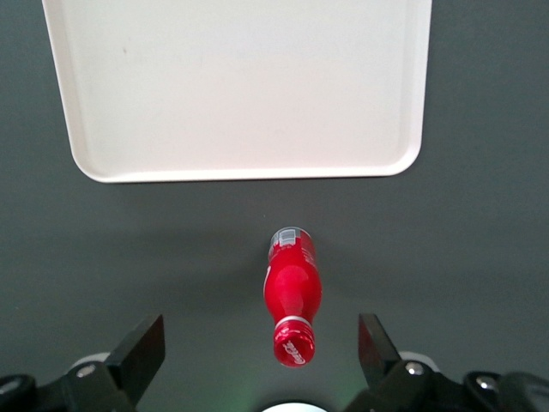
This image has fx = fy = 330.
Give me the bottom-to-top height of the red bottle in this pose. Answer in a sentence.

I'd say 18.3 centimetres.

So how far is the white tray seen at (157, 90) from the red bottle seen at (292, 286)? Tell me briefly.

Close to 25.1 centimetres.

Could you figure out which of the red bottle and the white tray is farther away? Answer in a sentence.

The white tray is more distant.

